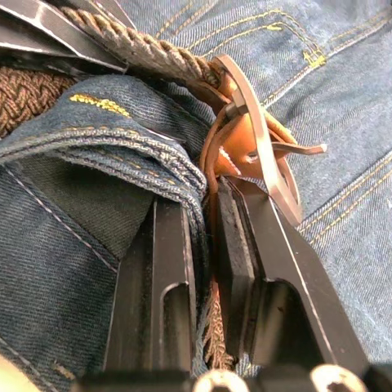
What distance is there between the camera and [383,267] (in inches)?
5.07

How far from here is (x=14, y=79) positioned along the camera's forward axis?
8.5 centimetres

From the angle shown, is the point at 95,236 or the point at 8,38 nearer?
the point at 8,38

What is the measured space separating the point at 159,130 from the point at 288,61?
0.273 feet

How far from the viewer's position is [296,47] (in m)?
0.145

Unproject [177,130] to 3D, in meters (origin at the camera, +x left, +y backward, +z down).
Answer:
(0.006, -0.095, -0.020)

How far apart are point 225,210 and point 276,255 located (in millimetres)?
17

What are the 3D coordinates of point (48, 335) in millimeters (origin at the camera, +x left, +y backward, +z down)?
(39, -82, 37)

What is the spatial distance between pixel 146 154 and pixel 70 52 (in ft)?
0.124

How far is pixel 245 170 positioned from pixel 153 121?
0.105ft

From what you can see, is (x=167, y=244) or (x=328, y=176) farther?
(x=328, y=176)

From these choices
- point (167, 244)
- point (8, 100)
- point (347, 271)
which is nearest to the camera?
point (167, 244)

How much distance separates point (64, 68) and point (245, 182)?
0.061 m

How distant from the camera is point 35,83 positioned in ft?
0.289

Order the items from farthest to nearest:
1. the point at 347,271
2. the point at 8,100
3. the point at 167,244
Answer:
the point at 347,271
the point at 8,100
the point at 167,244

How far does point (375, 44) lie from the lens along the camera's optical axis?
0.167m

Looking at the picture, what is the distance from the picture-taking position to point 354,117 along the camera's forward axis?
0.145m

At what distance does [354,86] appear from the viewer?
0.501 ft

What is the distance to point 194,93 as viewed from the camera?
0.100 metres

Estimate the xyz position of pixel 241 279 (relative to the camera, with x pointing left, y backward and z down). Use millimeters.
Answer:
(-8, -61, 16)

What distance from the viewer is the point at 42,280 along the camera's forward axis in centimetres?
8.6

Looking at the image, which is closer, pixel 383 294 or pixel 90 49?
pixel 90 49
